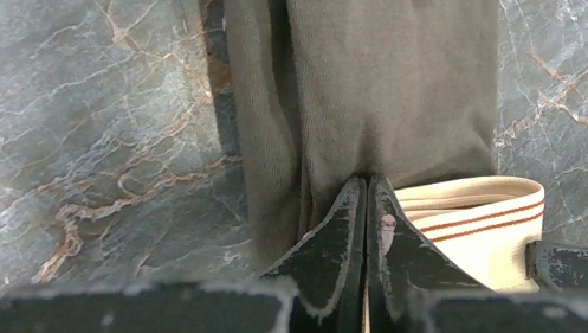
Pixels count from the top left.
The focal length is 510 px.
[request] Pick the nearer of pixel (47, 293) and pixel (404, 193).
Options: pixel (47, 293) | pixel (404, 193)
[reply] pixel (47, 293)
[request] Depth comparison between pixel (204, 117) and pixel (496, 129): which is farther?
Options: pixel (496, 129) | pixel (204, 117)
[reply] pixel (496, 129)
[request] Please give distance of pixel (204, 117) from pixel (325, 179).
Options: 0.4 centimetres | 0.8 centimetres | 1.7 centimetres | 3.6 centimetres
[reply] 3.6 centimetres
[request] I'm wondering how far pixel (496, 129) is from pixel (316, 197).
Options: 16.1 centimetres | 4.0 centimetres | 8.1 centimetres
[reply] 8.1 centimetres
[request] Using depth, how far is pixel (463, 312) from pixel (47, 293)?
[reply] 2.8 centimetres
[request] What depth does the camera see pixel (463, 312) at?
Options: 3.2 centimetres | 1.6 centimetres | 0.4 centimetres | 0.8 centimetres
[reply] 3.2 centimetres
